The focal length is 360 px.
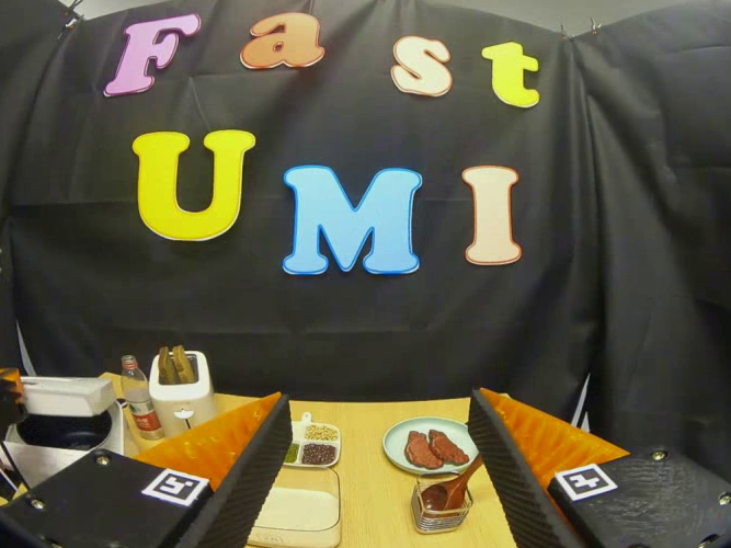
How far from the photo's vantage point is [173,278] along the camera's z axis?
30.77 inches

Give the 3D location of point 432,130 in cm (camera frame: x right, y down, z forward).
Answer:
(17.7, -43.0, 85.6)

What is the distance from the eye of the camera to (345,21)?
757 mm

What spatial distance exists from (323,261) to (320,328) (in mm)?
191

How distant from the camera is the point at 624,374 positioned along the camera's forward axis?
2.329 ft

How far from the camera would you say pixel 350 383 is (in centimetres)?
90.5

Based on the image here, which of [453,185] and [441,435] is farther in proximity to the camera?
[453,185]

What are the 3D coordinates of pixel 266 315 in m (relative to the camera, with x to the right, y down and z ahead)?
(-0.244, 0.118, 0.847)

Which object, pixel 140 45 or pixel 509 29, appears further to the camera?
pixel 509 29

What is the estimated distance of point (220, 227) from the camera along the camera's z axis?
78.2 cm

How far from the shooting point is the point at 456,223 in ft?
2.927

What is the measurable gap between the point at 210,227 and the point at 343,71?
56.8cm

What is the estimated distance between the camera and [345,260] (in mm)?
864

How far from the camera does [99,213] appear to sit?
69.9 centimetres

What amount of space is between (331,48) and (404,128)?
335mm

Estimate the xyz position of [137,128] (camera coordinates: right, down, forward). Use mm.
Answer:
(-585, -403, 682)

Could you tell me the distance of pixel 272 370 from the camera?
0.867 metres

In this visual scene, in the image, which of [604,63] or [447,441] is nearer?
[447,441]

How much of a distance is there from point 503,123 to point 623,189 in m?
0.423

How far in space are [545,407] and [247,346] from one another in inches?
33.89

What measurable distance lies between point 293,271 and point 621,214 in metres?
0.919
